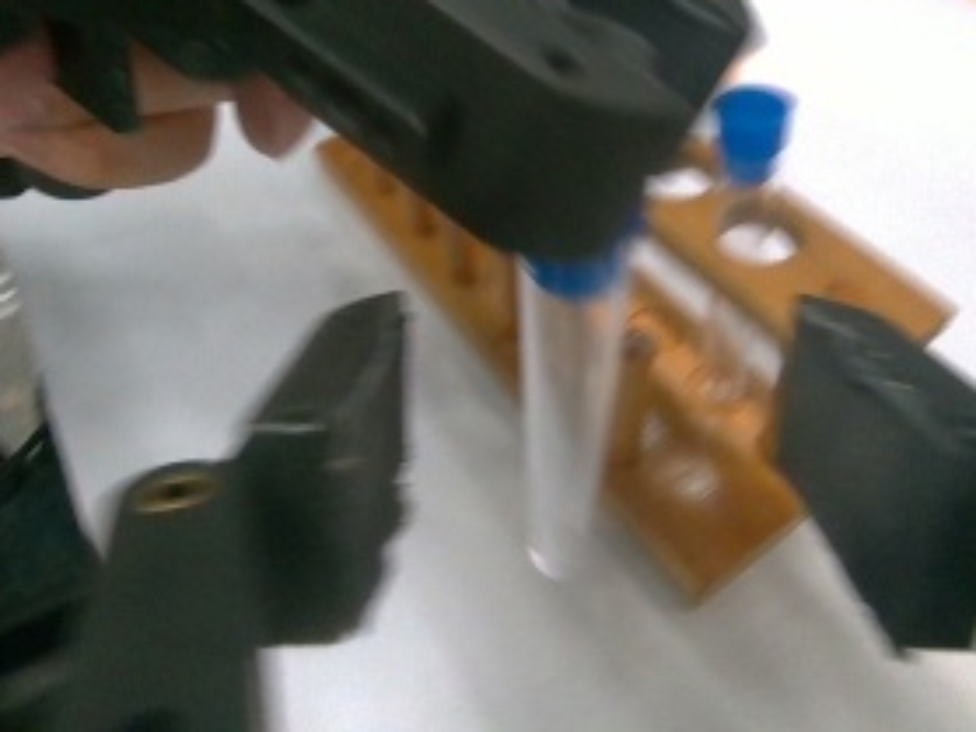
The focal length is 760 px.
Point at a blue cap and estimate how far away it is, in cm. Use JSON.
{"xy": [753, 106], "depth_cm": 16.8}
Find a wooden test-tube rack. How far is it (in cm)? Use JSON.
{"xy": [697, 495], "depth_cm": 22.3}
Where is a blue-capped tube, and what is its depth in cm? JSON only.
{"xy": [575, 288], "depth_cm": 8.9}
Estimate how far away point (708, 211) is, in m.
0.197
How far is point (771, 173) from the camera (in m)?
0.177
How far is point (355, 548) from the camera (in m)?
0.077
